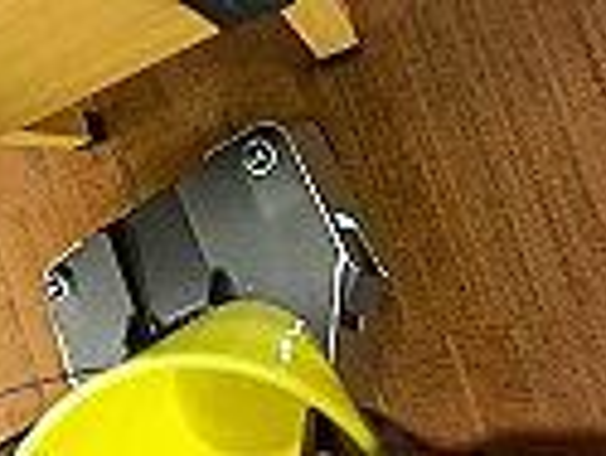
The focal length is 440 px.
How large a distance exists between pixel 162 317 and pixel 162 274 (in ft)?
0.269

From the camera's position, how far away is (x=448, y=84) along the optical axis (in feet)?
2.735

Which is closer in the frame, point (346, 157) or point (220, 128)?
point (346, 157)

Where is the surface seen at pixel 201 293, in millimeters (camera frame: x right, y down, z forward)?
(-182, 117, 772)

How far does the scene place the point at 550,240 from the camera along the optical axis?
81.7cm

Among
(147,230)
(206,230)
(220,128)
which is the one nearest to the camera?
(206,230)

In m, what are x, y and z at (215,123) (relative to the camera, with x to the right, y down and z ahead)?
(-0.207, -0.247, 1.025)

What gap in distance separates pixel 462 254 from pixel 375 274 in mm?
260

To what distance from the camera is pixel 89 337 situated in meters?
0.855

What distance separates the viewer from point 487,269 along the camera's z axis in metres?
0.856

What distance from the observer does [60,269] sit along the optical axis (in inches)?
34.74

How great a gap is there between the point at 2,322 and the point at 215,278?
1.143 m

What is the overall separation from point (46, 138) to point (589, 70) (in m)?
1.087

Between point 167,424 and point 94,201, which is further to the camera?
point 94,201

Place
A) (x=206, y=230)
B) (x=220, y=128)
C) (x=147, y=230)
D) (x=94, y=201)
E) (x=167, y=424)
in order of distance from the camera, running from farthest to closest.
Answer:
(x=94, y=201) → (x=220, y=128) → (x=147, y=230) → (x=206, y=230) → (x=167, y=424)

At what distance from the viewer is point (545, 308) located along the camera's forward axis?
834mm

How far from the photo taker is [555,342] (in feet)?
2.745

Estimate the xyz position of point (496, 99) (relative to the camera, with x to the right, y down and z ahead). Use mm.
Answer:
(348, -232, 811)

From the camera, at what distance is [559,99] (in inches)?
30.83

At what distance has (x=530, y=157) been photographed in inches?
31.84

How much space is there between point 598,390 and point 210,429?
2.955ft

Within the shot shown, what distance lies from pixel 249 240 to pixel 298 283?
10.8 centimetres
